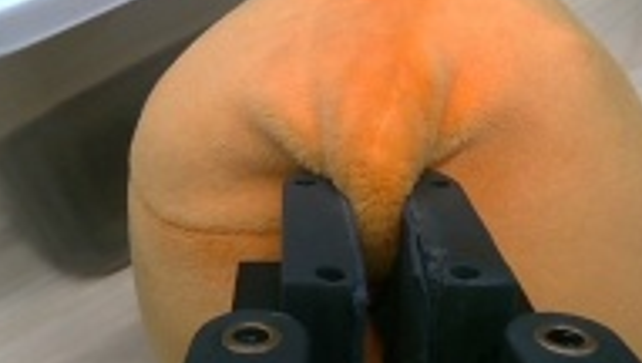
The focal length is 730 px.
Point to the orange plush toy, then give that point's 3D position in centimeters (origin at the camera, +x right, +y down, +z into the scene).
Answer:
(398, 105), at (1.0, -1.0, 9.6)

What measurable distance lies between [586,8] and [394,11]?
1.141ft

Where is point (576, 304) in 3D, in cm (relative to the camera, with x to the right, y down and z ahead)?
(4.3, 2.1, 12.5)

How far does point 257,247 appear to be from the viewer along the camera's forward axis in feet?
0.363

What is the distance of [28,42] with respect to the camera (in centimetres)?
19.6

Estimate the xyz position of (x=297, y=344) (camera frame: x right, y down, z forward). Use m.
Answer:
(-0.002, 0.016, 0.070)

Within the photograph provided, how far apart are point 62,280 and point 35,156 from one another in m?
0.072

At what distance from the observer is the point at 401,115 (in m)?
0.096

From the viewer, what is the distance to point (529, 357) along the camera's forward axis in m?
0.069

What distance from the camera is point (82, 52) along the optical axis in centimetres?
22.6

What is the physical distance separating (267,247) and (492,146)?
3.6 centimetres

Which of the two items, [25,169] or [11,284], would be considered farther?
[11,284]

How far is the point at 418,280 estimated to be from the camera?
81mm

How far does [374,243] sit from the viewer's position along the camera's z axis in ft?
0.317

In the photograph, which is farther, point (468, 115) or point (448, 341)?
point (468, 115)

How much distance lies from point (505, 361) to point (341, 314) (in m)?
0.017

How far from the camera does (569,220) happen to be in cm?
11.7

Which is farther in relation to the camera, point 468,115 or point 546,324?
point 468,115
